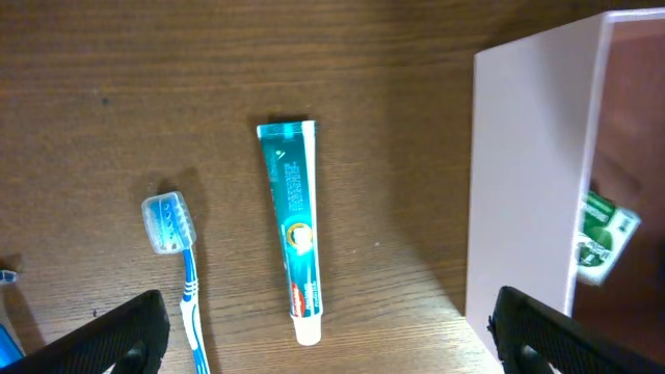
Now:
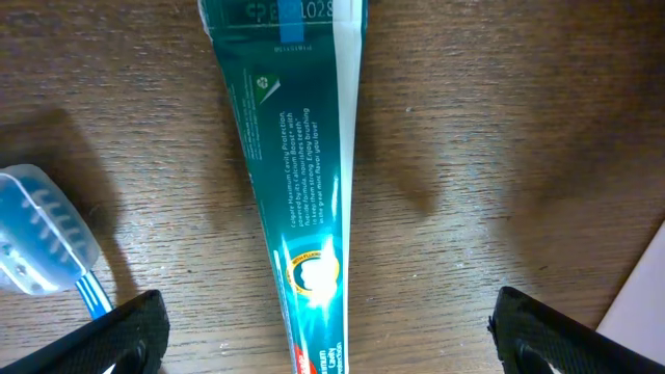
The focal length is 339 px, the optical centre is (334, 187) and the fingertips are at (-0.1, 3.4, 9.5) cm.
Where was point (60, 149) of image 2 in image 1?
[190, 185]
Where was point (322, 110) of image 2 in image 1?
[300, 162]
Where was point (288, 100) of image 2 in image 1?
[287, 158]
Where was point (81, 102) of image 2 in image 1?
[203, 165]
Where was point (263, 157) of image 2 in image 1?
[277, 180]
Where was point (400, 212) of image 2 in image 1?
[341, 212]
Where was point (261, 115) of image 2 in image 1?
[277, 164]
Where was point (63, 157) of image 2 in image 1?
[190, 189]
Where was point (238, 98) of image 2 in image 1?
[269, 158]
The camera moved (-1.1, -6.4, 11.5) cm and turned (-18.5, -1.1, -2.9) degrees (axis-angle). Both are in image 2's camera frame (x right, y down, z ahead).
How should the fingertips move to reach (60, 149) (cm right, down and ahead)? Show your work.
Same point in image 1: (190, 185)
Lens distortion: small
Without the rotation = (190, 185) rotated by (18.5, 1.1, 2.9) degrees = (192, 64)
Shift in x = 192 - 60 = 132 px
Pixels from centre = 192 - 334 = -142 px
Depth = (focal length · move right - pixels from centre · move ahead) / shift = (339 · (-1.1) - (-142) · 11.5) / 132 = (-372.9 - (-1633)) / 132 = 1260.1 / 132 = 9.5 cm
Right of the camera = (x - centre x) · depth / focal length = (60 - 334) · 9.5 / 339 = -7.7 cm
Down from the camera = (y - centre y) · depth / focal length = (149 - 187) · 9.5 / 339 = -1.1 cm
Offset = (right, down, depth) - fingertips = (-7.7, -1.1, 9.5) - (-0.1, 3.4, 9.5) = (-7.6, -4.5, 0.0) cm
Between the fingers? no
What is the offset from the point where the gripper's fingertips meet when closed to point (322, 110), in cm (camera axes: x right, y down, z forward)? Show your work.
Same point in image 1: (300, 162)
Lens distortion: small
Without the rotation = (300, 162) rotated by (18.5, 1.1, 2.9) degrees = (308, 44)
Shift in y = 44 - 110 = -66 px
Pixels from centre = 44 - 187 = -143 px
Depth = (focal length · move down - pixels from centre · move ahead) / shift = (339 · (-6.4) - (-143) · 11.5) / (-66) = (-2169.6 - (-1644.5)) / (-66) = -525.1 / (-66) = 8.0 cm
Right of the camera = (x - centre x) · depth / focal length = (322 - 334) · 8.0 / 339 = -0.3 cm
Down from the camera = (y - centre y) · depth / focal length = (110 - 187) · 8.0 / 339 = -1.8 cm
Offset = (right, down, depth) - fingertips = (-0.3, -1.8, 8.0) - (-0.1, 3.4, 9.5) = (-0.2, -5.2, -1.5) cm
Between the fingers? no
